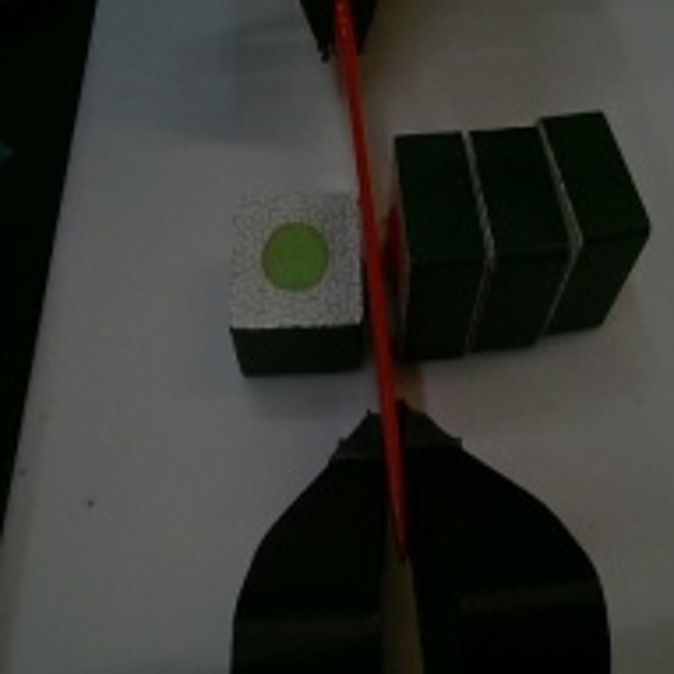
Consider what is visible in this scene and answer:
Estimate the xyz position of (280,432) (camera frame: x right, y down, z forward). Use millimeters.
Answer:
(-16, 20, 153)

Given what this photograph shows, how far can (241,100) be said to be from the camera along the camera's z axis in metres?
0.20

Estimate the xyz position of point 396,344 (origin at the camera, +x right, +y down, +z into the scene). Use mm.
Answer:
(18, 2, 158)

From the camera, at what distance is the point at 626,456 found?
0.15m

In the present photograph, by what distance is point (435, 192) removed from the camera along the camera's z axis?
138mm

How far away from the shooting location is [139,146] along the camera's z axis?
0.649 feet

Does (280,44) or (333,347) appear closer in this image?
(333,347)

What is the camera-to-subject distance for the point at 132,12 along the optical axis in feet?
0.74

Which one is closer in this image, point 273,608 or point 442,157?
point 273,608

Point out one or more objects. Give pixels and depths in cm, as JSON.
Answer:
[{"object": "sushi roll", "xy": [513, 231], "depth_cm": 13.2}]

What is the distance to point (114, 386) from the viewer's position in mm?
161

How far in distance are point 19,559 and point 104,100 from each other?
126 millimetres

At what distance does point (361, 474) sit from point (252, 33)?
0.535ft

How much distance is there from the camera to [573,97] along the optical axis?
0.20m

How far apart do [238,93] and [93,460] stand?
112 millimetres

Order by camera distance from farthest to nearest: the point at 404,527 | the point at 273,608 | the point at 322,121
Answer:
the point at 322,121
the point at 404,527
the point at 273,608

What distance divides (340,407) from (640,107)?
0.479 ft

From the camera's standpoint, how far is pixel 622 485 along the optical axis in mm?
144
